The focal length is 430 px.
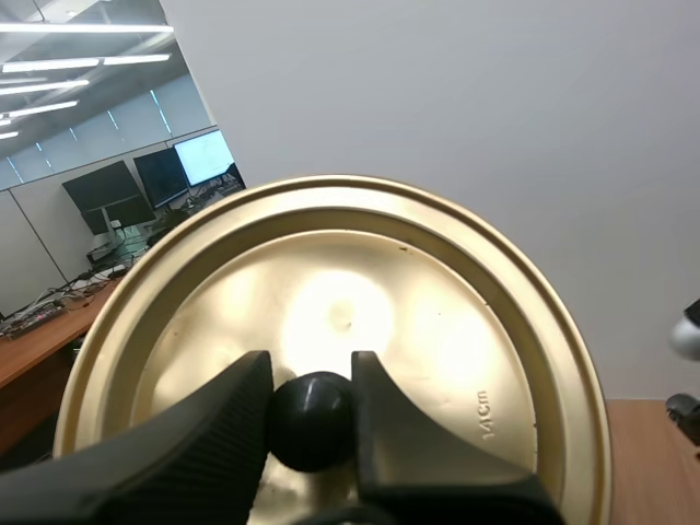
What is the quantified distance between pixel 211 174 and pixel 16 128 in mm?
2217

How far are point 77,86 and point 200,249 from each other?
200.70 inches

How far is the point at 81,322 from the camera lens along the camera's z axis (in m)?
1.896

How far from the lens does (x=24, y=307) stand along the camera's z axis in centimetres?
213.6

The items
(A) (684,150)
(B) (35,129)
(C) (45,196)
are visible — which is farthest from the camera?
(B) (35,129)

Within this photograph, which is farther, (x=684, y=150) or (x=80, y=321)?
(x=80, y=321)

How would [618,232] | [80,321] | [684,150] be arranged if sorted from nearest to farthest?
1. [684,150]
2. [618,232]
3. [80,321]

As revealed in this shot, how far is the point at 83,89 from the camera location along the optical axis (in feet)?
13.629

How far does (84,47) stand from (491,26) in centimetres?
487.9

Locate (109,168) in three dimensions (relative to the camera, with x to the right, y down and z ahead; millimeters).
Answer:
(-1354, -506, 2305)

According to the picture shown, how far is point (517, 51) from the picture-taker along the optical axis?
46.2 cm

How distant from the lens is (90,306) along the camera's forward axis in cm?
207.1

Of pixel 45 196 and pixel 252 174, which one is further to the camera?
pixel 45 196

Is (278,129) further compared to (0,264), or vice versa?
(0,264)

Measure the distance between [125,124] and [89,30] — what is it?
869 mm

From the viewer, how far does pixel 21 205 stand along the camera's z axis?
2.185 meters

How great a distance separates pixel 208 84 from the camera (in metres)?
0.600

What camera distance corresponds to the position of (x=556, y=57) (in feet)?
1.485

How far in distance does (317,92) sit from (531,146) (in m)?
0.277

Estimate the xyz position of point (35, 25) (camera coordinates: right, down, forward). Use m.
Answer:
(-2.930, -2.146, 3.843)

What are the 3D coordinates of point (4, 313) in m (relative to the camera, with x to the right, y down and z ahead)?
(-1.730, 0.255, 2.065)

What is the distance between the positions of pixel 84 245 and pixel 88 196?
1.015 ft

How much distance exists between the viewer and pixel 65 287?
234.6 cm
